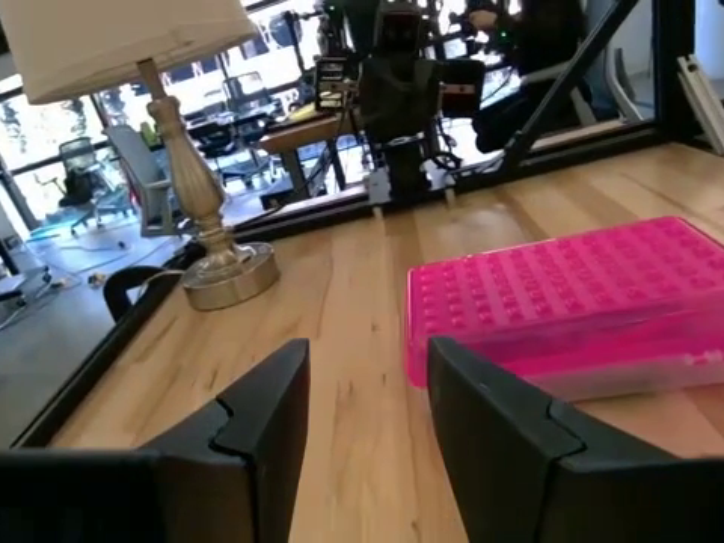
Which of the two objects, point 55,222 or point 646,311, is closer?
point 646,311

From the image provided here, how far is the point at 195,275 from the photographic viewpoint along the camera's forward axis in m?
0.615

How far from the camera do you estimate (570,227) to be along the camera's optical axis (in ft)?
1.777

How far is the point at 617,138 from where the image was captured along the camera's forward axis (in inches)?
28.20

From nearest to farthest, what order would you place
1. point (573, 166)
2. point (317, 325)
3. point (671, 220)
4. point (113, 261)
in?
point (671, 220), point (317, 325), point (573, 166), point (113, 261)

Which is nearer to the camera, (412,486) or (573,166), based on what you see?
(412,486)

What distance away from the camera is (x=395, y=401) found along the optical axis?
1.181 ft

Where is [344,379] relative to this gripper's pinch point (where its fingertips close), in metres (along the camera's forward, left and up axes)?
(0.290, 0.017, -0.068)

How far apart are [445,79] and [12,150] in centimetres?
461.0

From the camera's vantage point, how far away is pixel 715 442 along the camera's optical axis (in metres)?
0.270

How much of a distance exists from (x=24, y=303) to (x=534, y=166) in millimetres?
3987

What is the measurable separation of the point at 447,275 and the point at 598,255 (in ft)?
0.338

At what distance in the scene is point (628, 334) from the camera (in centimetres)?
28.8

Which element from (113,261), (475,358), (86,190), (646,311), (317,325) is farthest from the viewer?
(86,190)

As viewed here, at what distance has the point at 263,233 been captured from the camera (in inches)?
30.60

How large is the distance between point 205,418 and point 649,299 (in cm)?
28.8

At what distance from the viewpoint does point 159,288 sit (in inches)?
26.36

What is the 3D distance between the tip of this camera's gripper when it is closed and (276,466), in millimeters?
43

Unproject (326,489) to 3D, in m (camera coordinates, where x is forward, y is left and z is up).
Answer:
(0.302, 0.022, -0.136)

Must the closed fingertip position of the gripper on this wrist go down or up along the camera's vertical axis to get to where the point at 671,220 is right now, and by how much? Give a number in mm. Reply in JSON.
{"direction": "up", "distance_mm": 56}

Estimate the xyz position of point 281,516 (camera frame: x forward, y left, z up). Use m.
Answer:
(0.076, 0.013, -0.039)

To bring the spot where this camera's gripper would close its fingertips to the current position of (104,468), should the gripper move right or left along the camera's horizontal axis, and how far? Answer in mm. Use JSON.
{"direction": "left", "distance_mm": 21}

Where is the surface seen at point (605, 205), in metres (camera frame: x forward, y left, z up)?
(0.567, -0.272, 0.073)

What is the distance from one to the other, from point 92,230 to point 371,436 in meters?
4.715

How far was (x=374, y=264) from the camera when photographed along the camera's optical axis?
1.920 ft

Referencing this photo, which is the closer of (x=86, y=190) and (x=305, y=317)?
(x=305, y=317)

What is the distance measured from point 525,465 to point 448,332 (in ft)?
0.815
